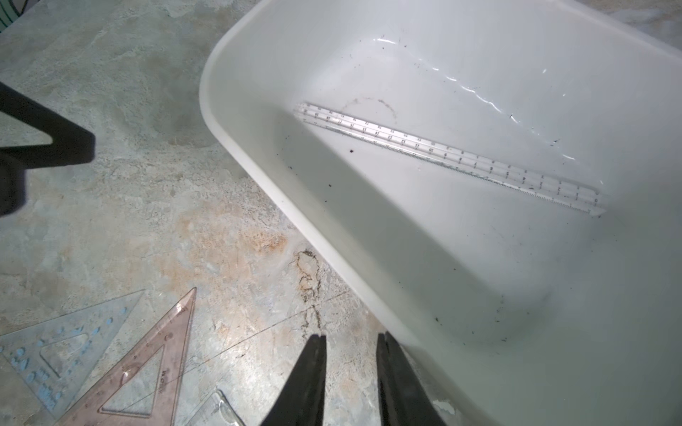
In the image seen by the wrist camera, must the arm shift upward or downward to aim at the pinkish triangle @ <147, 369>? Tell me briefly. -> Down.
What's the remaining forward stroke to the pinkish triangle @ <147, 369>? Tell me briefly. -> About 35 millimeters.
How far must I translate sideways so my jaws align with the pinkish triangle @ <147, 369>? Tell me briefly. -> From here, 135 millimeters left.
